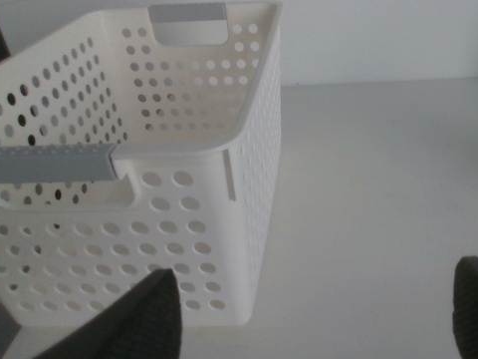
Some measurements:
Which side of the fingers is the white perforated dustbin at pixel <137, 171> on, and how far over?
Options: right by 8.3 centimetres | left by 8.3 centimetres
left by 8.3 centimetres

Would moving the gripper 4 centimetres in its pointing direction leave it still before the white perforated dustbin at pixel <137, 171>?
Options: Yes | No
Yes

